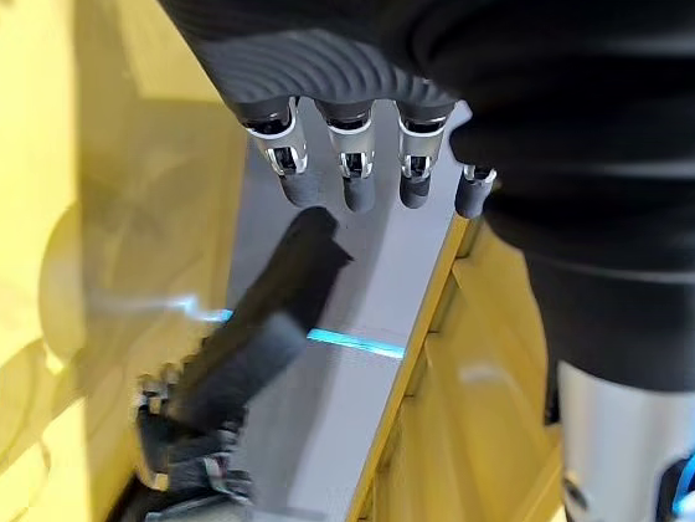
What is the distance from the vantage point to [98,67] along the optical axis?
0.28 metres

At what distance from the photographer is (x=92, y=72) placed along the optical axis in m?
0.27

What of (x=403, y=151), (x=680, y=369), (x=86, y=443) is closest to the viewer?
(x=680, y=369)

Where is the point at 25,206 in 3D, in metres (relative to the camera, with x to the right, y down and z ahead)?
(-0.190, -0.031, 0.247)

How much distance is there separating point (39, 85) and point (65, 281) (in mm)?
135

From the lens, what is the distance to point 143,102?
33.6cm

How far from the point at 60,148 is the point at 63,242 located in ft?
0.22

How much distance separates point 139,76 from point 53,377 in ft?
0.79

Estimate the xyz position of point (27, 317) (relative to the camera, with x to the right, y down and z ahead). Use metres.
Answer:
(-0.212, 0.038, 0.273)

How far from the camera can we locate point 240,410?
303 mm

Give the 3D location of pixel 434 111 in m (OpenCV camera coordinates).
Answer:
(0.029, -0.049, 0.131)

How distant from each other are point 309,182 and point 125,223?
250mm

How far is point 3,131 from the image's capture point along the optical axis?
218mm

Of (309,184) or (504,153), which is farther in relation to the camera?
(309,184)

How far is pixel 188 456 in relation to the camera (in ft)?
0.86

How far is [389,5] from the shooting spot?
0.06 metres

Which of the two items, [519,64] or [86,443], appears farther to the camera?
[86,443]

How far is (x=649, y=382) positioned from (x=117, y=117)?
354mm

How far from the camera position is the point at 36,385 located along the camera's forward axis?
298 millimetres

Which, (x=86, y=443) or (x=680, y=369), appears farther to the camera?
(x=86, y=443)

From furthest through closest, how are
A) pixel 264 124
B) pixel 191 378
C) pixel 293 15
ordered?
pixel 191 378
pixel 264 124
pixel 293 15

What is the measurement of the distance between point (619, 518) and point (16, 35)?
11.71 inches

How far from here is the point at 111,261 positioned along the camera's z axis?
0.35 meters
